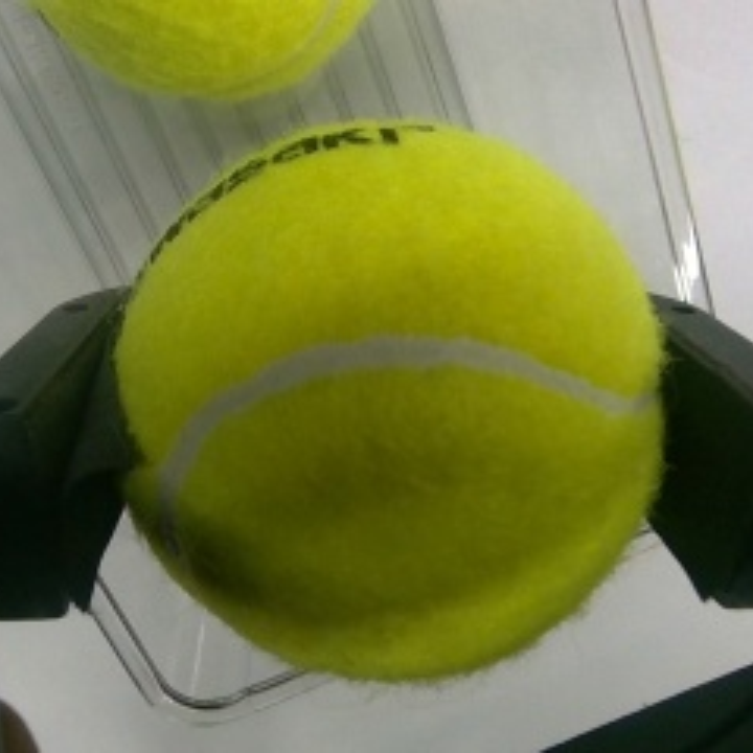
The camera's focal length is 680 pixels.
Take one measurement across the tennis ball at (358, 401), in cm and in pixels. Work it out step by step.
True size ≈ 6.0 cm
Edges: (123, 401), (657, 401)
Size in the image = 657 − 123 = 534 px
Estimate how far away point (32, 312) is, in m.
0.158
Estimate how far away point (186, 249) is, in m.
0.075
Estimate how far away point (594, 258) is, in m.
0.071
